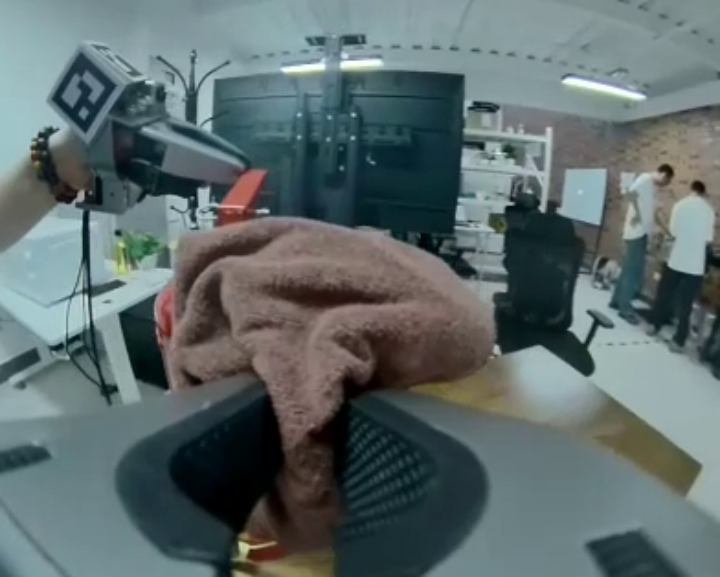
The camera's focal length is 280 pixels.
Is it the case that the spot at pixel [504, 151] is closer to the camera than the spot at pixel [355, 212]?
nope
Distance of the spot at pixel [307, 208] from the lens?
approximately 45.8 inches
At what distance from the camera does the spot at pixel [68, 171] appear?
approximately 6.4 inches
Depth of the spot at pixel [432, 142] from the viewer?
approximately 41.7 inches
